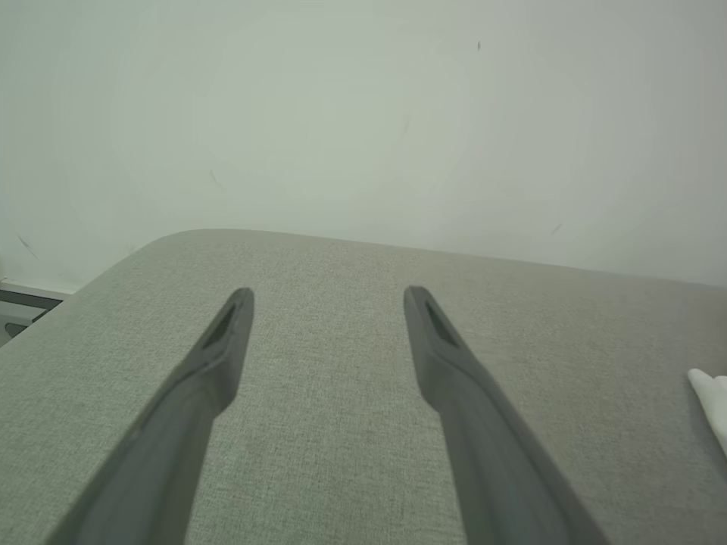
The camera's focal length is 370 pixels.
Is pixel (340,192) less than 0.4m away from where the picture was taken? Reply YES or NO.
NO

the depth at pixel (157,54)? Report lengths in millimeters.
roughly 548mm

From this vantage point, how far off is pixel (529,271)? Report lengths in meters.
roughly 0.441m

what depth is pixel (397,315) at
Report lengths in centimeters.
roughly 32.6cm

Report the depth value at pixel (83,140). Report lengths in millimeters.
roughly 607mm

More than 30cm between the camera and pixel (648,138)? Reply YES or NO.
YES

